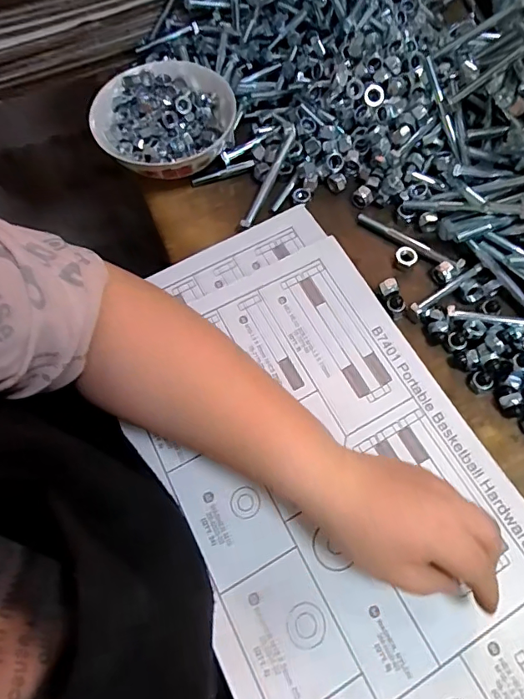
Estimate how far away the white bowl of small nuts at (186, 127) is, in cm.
46.7
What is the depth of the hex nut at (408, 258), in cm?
43.6
